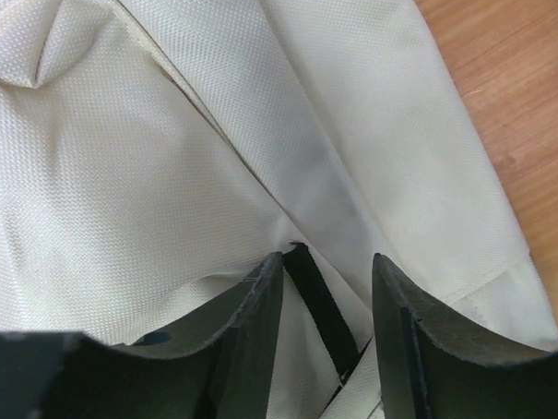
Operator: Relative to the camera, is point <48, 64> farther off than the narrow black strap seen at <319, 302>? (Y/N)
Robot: N
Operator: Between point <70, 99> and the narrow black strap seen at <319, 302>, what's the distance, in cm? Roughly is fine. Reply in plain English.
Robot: 10 centimetres
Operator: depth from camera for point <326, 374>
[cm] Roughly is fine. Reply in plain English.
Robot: Roughly 15 centimetres from the viewpoint.
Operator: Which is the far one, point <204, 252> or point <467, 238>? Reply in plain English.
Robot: Point <467, 238> is further away.
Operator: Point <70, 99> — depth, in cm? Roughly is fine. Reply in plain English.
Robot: Roughly 12 centimetres from the viewpoint.
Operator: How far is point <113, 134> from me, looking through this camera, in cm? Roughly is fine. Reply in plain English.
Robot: 12 centimetres from the camera.
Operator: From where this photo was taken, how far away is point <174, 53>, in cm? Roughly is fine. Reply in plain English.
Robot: Roughly 13 centimetres from the viewpoint.
